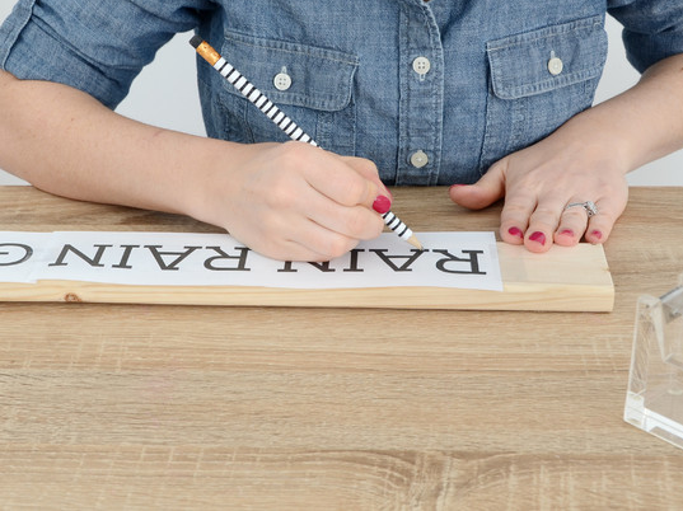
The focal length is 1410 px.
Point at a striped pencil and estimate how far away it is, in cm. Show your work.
Position in the image: (281, 118)
Edge pixels: (192, 37), (421, 248)
Apparent size = sqrt((421 - 192)**2 + (248 - 37)**2) = 311 px
Physical size ~ 17.8 cm
Depth = focal length * physical size / apparent size = 1410 * 17.8 / 311 = 80.7 cm
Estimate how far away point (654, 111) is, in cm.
94.2
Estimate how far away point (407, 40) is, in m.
0.91
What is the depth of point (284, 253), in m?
0.80
